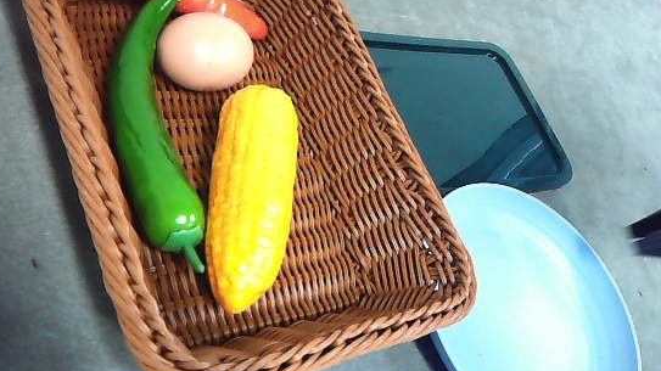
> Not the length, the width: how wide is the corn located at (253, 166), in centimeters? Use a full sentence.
Edge to edge, the corn located at (253, 166) spans 4.2 cm.
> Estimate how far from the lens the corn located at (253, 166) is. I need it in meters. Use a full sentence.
The corn located at (253, 166) sits 0.289 m from the camera.
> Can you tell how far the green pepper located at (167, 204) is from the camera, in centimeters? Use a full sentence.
In camera coordinates, the green pepper located at (167, 204) has a depth of 26.7 cm.
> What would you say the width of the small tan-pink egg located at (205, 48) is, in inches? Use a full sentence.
To fit around the small tan-pink egg located at (205, 48), the fingers should spread 2.3 in.
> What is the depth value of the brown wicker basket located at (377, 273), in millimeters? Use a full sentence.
Along the camera's viewing axis, the brown wicker basket located at (377, 273) is 342 mm out.
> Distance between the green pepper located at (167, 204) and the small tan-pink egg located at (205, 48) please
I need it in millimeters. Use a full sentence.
The vector from the green pepper located at (167, 204) to the small tan-pink egg located at (205, 48) has a length of 112 mm.
